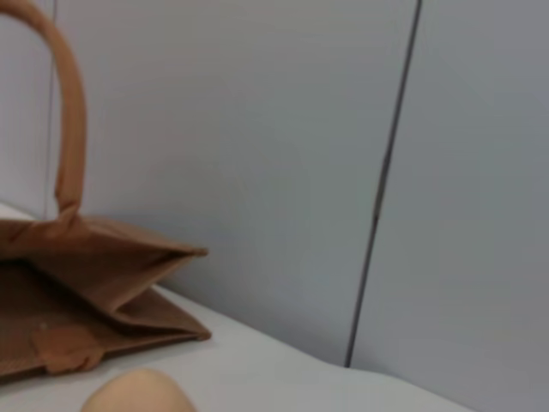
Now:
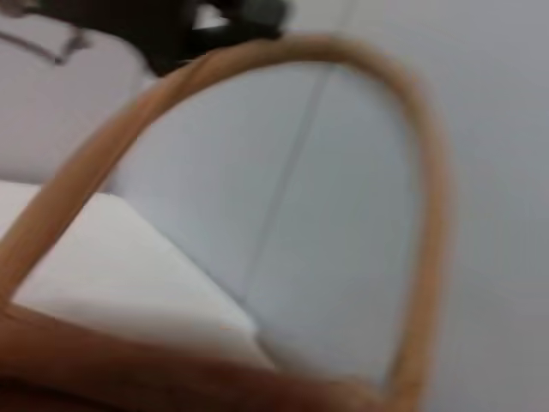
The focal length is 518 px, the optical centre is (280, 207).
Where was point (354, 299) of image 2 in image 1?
[129, 186]
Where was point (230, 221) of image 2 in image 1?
[5, 151]
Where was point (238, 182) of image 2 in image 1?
[3, 111]
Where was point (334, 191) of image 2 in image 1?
[91, 97]
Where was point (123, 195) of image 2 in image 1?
out of view
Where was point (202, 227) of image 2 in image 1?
out of view
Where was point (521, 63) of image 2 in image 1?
out of view
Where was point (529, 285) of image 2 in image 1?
[242, 130]
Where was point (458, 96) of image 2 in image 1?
out of view
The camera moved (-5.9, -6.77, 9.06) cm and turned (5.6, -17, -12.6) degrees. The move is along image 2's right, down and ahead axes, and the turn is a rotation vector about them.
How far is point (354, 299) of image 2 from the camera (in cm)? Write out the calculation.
In image 1: (129, 186)
Lens distortion: small
With the camera's turn undone = (129, 186) rotated by (-5.6, 17, 12.6) degrees = (288, 222)
Parallax in y = 222 - 299 = -77 px
Pixels from centre = 222 - 207 = 15 px
Depth = (focal length · move down - pixels from centre · move ahead) / parallax = (518 · (-6.77) - 15 · 9.06) / (-77) = (-3506.86 - 135.9) / (-77) = -3642.76 / (-77) = 47.3 cm
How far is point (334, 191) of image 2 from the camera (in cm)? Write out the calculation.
In image 1: (91, 97)
Lens distortion: small
With the camera's turn undone = (91, 97) rotated by (-5.6, 17, 12.6) degrees = (274, 134)
Parallax in x = 274 - 334 = -60 px
Pixels from centre = 274 - 280 = -6 px
Depth = (focal length · move right - pixels from centre · move ahead) / parallax = (518 · (-5.9) - (-6) · 9.06) / (-60) = (-3056.2 - (-54.36)) / (-60) = -3001.84 / (-60) = 50.0 cm
